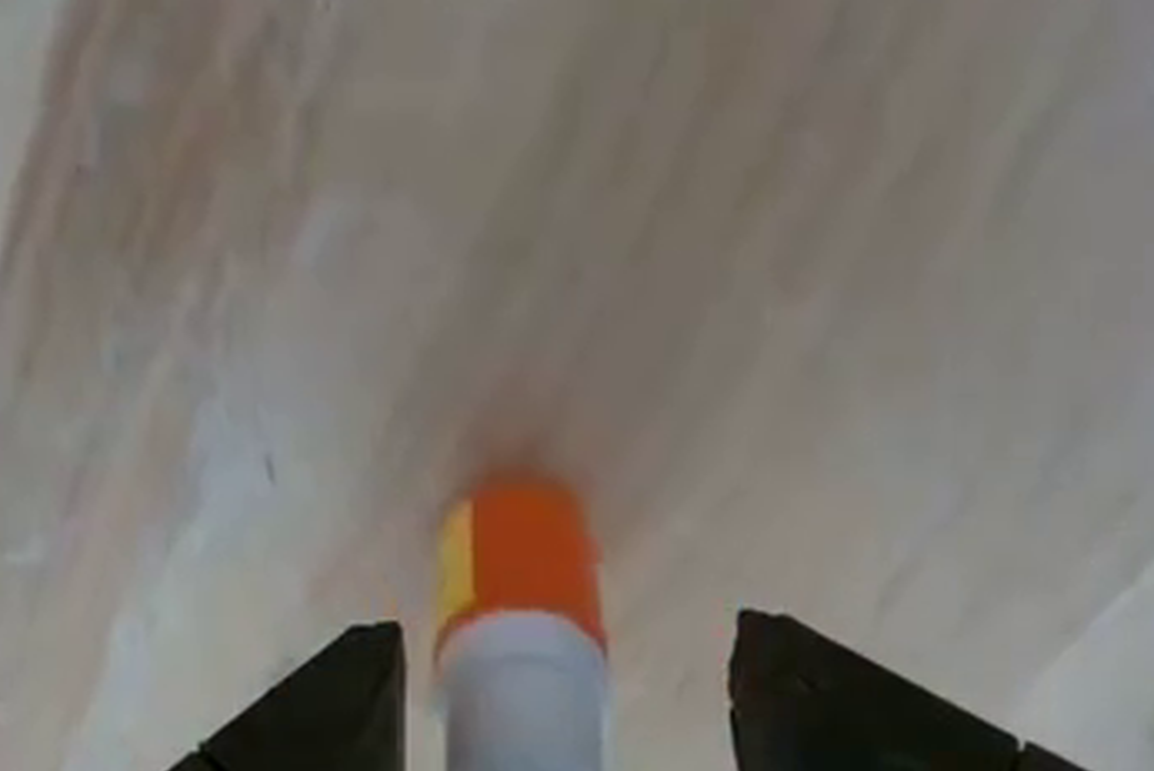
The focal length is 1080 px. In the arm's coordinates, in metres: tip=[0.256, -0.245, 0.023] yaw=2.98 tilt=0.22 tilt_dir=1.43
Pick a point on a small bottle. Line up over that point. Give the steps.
Small bottle: at (518, 662)
Where the gripper would land: (559, 643)
Error right in the picture ≈ -0.004 m
Error up in the picture ≈ 0.000 m
Picture right, in the arm's axes = (cos(yaw), sin(yaw)) = (cos(2.98), sin(2.98)) = (-0.987, 0.161)
Picture up, in the arm's axes = (-sin(yaw), cos(yaw)) = (-0.161, -0.987)
Move = error right × picture right + error up × picture up = -0.004 × (-0.987, 0.161) + 0.000 × (-0.161, -0.987) = (0.004, -0.001) m
Goal = tip + move = (0.256, -0.245) + (0.004, -0.001) = (0.260, -0.246) m
Distance to move = √(0.004² + (-0.001)²) = 0.004 m
Lined up to begin with (within 0.02 m)? 0.004 < 0.02, so yes
